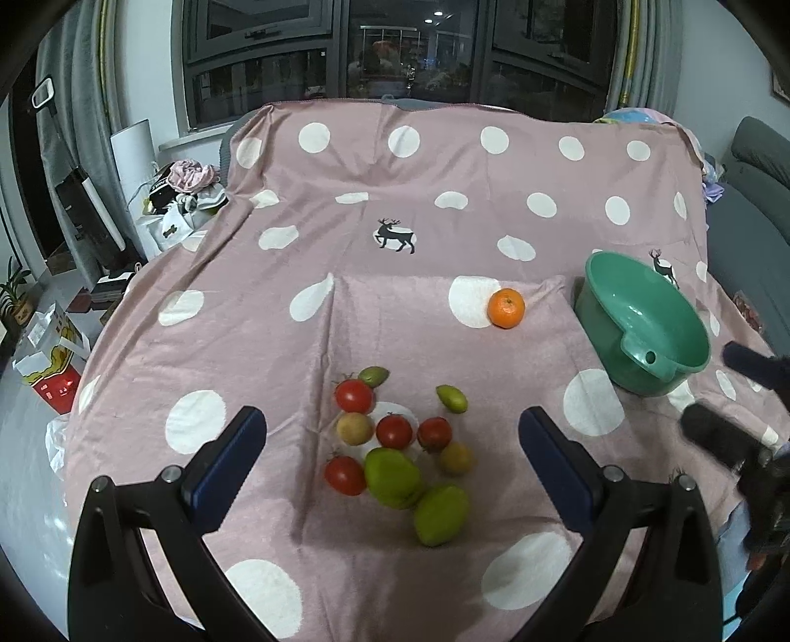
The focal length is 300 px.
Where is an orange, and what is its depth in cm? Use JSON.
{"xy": [506, 304], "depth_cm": 31.8}
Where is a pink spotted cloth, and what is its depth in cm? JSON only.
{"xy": [305, 286], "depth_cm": 36.9}
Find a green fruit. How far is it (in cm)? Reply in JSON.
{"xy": [443, 509], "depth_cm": 16.8}
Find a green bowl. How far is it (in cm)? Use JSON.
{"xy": [615, 317], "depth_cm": 23.6}
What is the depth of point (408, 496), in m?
0.180
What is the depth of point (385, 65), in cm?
92.2
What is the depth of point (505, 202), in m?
0.563
